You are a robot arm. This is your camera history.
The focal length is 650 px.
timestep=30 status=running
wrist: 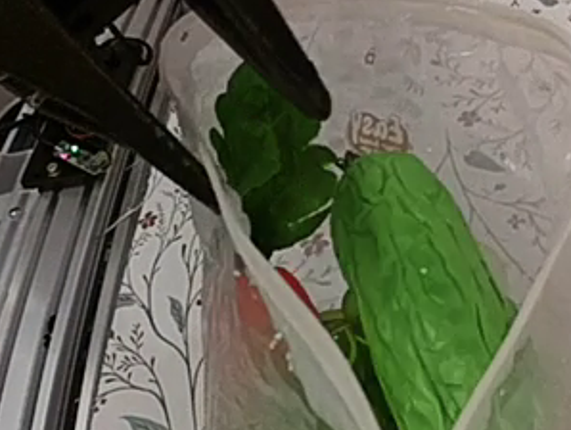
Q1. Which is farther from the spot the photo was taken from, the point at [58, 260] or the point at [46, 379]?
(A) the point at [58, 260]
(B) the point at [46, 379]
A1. A

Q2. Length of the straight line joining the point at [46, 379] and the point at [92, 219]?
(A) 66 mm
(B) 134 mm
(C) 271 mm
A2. B

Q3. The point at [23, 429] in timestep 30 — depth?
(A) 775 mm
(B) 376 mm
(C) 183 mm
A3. B

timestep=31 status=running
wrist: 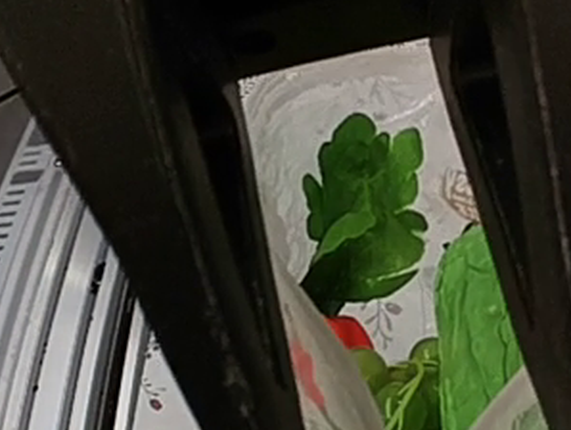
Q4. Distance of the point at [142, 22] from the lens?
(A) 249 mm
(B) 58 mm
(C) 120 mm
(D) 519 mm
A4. B

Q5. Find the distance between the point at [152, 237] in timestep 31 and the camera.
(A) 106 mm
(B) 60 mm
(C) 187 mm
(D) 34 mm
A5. B

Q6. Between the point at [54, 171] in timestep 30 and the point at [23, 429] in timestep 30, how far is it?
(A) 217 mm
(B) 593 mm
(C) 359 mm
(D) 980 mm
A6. A

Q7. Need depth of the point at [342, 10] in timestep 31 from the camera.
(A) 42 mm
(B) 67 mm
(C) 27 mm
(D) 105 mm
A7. D

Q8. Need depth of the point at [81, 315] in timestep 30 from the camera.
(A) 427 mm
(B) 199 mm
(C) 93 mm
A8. A

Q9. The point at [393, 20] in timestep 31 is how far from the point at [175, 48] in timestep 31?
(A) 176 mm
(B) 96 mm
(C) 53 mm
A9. C

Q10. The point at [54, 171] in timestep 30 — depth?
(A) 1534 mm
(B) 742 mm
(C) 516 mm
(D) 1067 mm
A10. C

